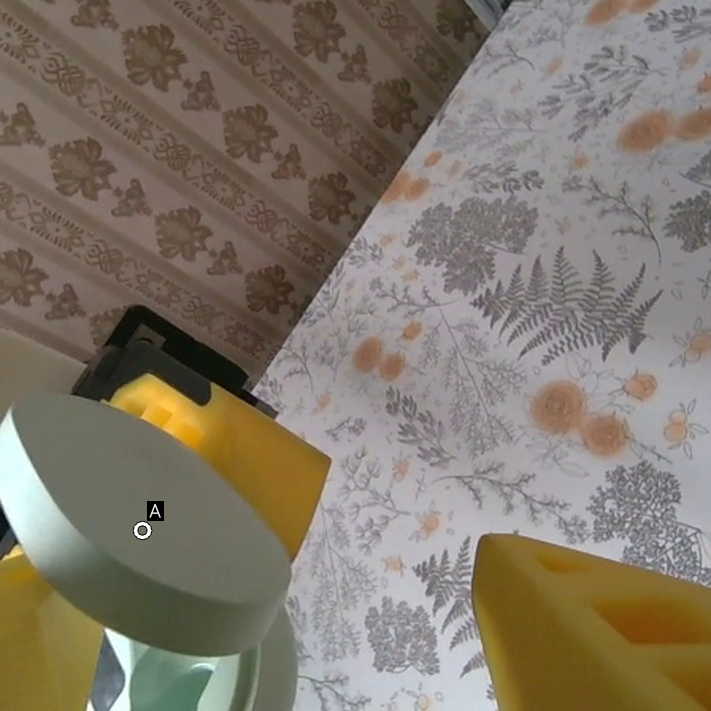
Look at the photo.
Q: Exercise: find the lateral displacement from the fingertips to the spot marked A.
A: 1.9 centimetres to the left
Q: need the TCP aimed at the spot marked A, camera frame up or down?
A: up
